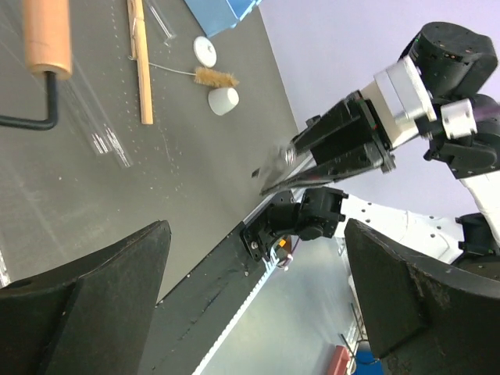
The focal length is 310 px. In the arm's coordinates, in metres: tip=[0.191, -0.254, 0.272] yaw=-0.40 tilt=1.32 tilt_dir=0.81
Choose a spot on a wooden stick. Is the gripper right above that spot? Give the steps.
Wooden stick: pixel (136, 17)
Where the gripper would land: (49, 248)
Error right in the image ≈ 0.045 m
Error up in the image ≈ 0.299 m
Image right, in the arm's axes = (cos(yaw), sin(yaw)) = (cos(-0.40), sin(-0.40)) = (0.921, -0.389)
Image up, in the arm's axes = (-sin(yaw), cos(yaw)) = (0.389, 0.921)
Move = error right * image right + error up * image up = 0.045 * (0.921, -0.389) + 0.299 * (0.389, 0.921) = (0.158, 0.258) m
Goal = tip + move = (0.191, -0.254) + (0.158, 0.258) = (0.349, 0.004) m
Length of the move = sqrt(0.158^2 + 0.258^2) = 0.303 m
Lined up (within 0.02 m)? 0.303 >= 0.02, so no
